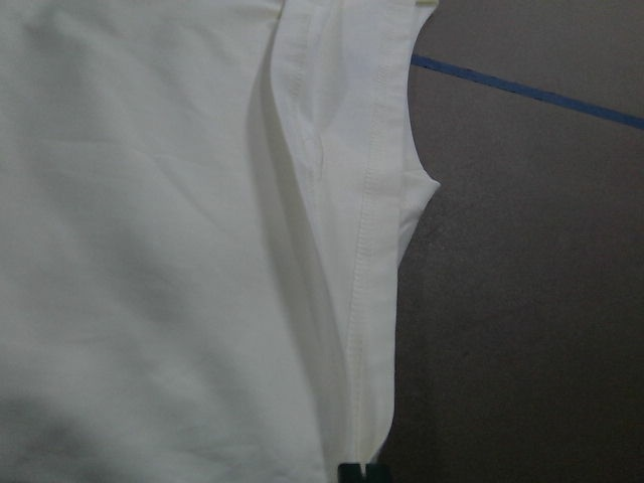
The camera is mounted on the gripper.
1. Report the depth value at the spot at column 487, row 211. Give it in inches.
10.1 in
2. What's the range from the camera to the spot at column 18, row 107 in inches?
8.8 in
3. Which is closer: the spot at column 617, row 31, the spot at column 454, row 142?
the spot at column 454, row 142
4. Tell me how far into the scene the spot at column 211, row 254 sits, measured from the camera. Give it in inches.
8.3 in
